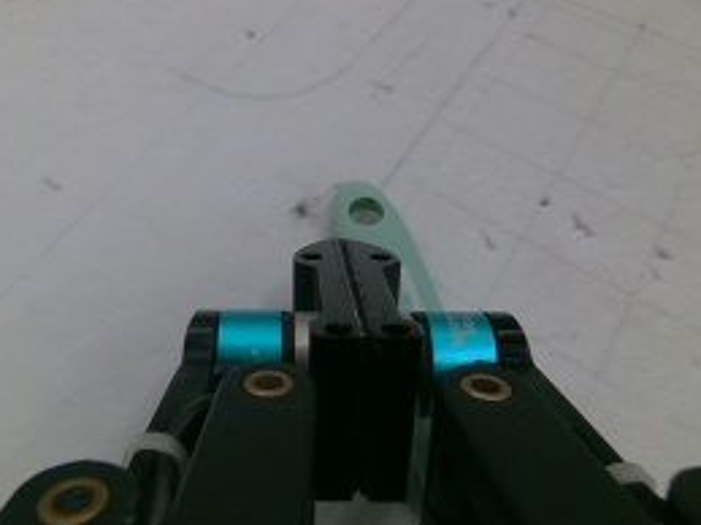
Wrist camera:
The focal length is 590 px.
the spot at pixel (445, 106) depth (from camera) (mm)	144
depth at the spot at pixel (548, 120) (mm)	144
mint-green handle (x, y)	(366, 217)
